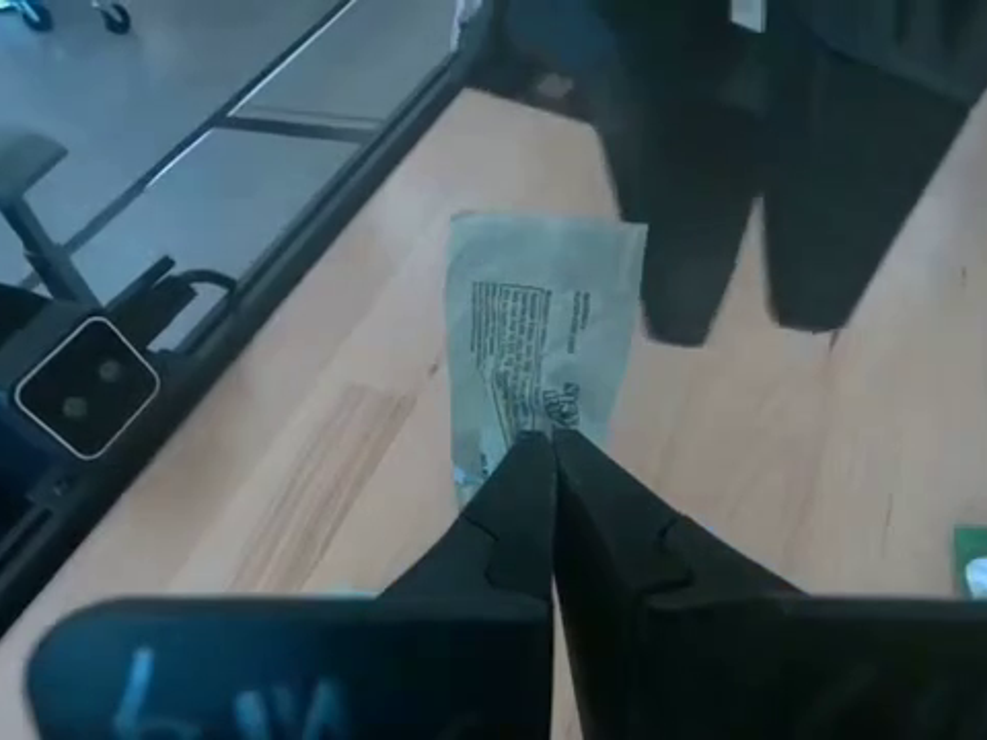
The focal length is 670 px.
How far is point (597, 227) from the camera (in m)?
0.117
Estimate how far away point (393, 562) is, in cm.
21.8
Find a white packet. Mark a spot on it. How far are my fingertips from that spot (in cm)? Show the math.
Where the fingertips would meet: pixel (546, 481), depth ~ 10.9 cm
White packet: pixel (545, 270), depth ~ 11.6 cm
Forward = object depth - fingertip depth = 11.6 - 10.9 = 0.7 cm
Right of the fingertips ~ 0.1 cm
Down from the fingertips ~ -3.5 cm
Straight-line distance = sqrt(forward**2 + right**2 + down**2) = sqrt(0.7**2 + 0.1**2 + (-3.5)**2) = 3.6 cm
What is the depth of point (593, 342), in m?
0.116
